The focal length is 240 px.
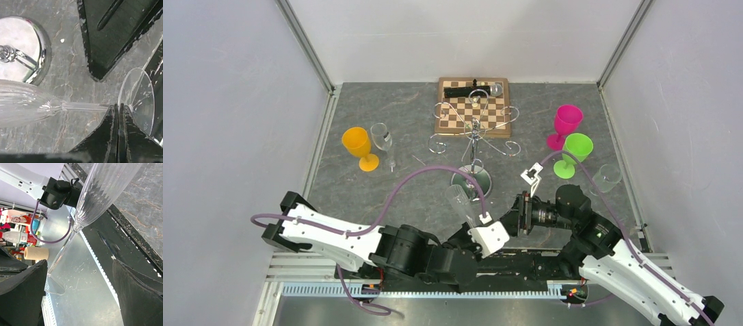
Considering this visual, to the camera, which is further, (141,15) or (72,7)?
(72,7)

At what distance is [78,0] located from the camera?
0.146 metres

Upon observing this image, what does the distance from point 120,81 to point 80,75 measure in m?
0.070

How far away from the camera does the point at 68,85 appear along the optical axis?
42.1 centimetres

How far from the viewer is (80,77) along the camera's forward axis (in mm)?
417

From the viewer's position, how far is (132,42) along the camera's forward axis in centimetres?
15.0

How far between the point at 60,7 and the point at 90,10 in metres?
0.319

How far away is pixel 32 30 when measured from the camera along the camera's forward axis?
1.442 feet

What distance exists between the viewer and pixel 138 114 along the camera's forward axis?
36.9cm

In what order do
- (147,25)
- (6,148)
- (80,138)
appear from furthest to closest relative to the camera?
(6,148), (80,138), (147,25)

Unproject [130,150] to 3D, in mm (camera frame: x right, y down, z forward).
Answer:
(17, 23, 80)

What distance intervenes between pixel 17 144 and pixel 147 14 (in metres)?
0.356

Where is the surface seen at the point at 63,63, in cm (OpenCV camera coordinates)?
(-2.9, -3.2, 43.1)

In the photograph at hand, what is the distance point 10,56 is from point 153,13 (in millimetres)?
340

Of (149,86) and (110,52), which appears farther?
(149,86)

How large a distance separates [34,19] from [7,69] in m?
0.105

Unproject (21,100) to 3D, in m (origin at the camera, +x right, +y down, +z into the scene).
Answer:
(-0.052, 0.017, 0.224)

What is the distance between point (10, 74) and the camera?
442 millimetres

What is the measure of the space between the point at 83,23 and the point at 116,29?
0.021 m

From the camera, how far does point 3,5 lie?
49.1 centimetres

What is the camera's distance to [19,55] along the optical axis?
44.3 centimetres

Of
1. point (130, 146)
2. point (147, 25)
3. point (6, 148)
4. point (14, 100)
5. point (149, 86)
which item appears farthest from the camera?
point (6, 148)

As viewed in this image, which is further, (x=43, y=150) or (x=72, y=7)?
(x=72, y=7)
